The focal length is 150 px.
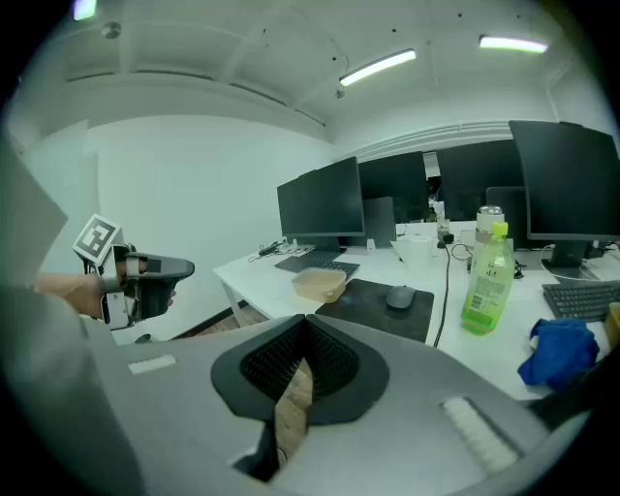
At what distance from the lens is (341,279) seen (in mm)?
411

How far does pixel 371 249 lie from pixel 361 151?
2688 mm

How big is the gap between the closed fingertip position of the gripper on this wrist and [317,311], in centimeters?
29.4

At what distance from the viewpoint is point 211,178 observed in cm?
144.7

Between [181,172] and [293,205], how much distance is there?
147.7 cm

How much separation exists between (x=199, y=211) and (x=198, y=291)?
2.920 ft

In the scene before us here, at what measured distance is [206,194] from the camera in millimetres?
1427

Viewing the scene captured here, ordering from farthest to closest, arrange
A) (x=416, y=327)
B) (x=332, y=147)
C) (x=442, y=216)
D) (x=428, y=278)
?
(x=332, y=147)
(x=442, y=216)
(x=428, y=278)
(x=416, y=327)

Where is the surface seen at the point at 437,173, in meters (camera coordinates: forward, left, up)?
(1.942, -2.246, 1.271)

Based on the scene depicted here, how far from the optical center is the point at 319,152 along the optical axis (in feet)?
8.819

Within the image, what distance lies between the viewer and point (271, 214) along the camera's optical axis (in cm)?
202.7

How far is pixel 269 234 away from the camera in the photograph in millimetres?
2008

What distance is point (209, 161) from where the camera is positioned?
1.400 meters

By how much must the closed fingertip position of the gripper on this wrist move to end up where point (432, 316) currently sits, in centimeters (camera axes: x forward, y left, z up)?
(14.7, -28.2, -10.5)

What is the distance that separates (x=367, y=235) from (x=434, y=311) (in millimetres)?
498

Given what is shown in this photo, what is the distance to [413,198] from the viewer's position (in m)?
0.660

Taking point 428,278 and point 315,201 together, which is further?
point 315,201

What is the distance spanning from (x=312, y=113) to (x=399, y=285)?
12.257ft

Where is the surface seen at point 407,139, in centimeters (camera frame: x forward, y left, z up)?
(185.5, -162.2, 176.5)

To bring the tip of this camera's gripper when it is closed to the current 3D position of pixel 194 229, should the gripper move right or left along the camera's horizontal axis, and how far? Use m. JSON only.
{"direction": "left", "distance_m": 1.255}

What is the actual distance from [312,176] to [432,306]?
68.1 cm

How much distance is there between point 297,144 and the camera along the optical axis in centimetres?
233.0

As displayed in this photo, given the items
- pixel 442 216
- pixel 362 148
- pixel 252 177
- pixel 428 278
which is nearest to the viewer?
pixel 428 278

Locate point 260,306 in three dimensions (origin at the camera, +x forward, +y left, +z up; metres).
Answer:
(0.439, 0.160, -0.195)

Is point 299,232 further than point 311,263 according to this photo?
Yes

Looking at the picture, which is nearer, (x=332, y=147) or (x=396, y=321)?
(x=396, y=321)

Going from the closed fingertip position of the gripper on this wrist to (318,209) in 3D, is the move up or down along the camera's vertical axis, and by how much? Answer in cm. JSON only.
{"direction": "up", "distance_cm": 22.7}
